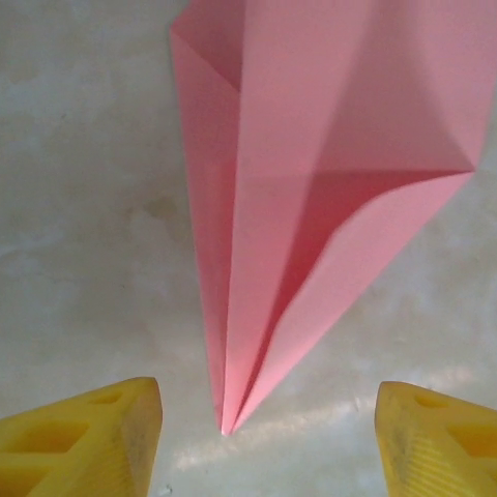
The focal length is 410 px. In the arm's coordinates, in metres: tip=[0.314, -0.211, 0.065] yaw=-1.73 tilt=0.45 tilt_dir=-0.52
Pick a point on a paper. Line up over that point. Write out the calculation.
Paper: at (335, 114)
Spot straight below the gripper: (244, 343)
Gap right in the image ≈ 0.032 m
Gap up in the image ≈ 0.081 m
Image right, in the arm's axes = (cos(yaw), sin(yaw)) = (cos(-1.73), sin(-1.73)) = (-0.159, -0.987)
Image up, in the arm's axes = (-sin(yaw), cos(yaw)) = (0.987, -0.159)
Move = gap right × image right + gap up × image up = 0.032 × (-0.159, -0.987) + 0.081 × (0.987, -0.159) = (0.075, -0.044) m
Goal = tip + move = (0.314, -0.211) + (0.075, -0.044) = (0.389, -0.255) m
Distance to move = √(0.075² + (-0.044)²) = 0.087 m
Lined up to begin with (within 0.02 m)? 0.087 ≥ 0.02, so no
